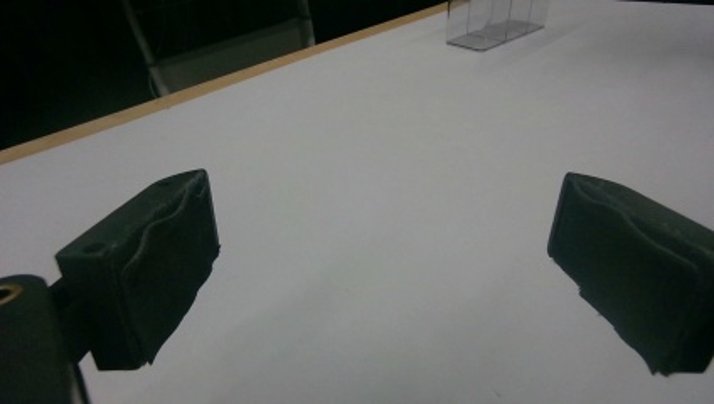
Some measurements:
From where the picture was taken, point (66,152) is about 33.1 cm away.
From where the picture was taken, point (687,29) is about 43.2 cm away.
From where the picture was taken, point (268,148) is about 29.9 cm away.
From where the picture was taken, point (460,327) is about 15.9 cm away.
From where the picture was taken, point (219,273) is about 19.8 cm away.
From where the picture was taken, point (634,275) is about 7.1 cm away.
